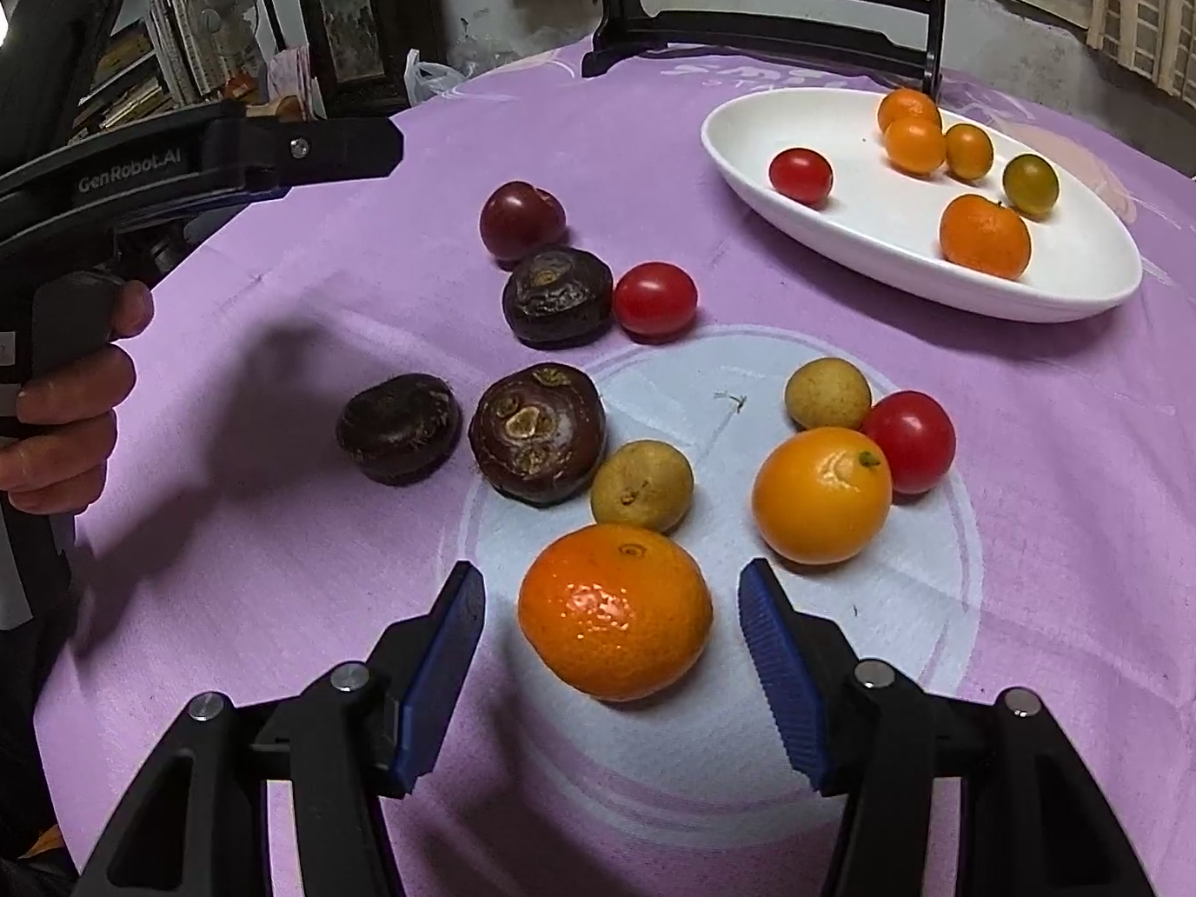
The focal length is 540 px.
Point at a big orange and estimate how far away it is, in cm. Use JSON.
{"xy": [614, 607], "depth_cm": 10.2}
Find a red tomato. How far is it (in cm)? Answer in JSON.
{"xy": [909, 427], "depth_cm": 12.8}
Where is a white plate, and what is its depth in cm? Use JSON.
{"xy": [880, 218], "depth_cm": 22.5}
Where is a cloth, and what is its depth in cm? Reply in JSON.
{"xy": [571, 886], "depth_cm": 8.8}
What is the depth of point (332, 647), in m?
0.13
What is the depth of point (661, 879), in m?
0.09
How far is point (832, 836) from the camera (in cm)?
8.9
